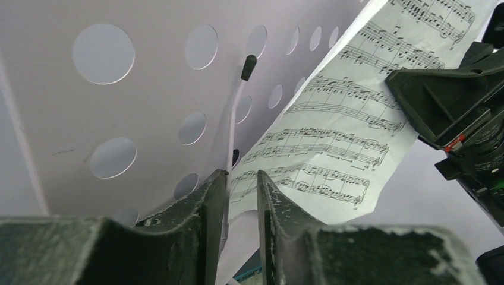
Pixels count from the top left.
(1) Please report the distance between the lens and the sheet-music page at (330, 152).
1. 25 centimetres 2. 39 centimetres
Solution: 1
(2) Which way should the end effector shift to line up with the sheet-music page at (330, 152), left or right?
1. right 2. left
Solution: 1
